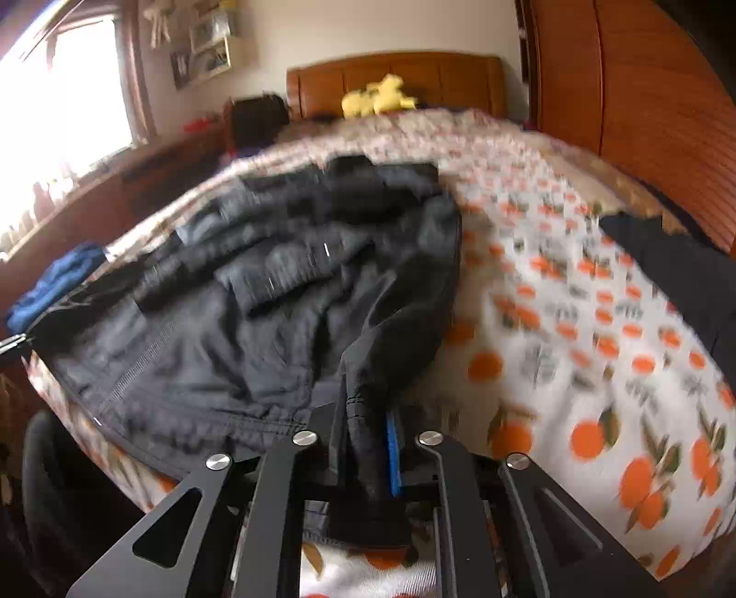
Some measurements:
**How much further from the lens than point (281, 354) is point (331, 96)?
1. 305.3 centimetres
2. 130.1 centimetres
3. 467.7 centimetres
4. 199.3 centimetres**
2

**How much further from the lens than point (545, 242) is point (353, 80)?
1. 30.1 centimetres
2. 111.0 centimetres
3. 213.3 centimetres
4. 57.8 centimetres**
2

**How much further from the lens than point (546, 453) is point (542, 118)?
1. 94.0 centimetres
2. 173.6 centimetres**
1

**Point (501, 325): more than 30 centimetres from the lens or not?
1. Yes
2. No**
2

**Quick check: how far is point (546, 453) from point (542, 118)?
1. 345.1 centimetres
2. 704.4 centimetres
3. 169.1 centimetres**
3

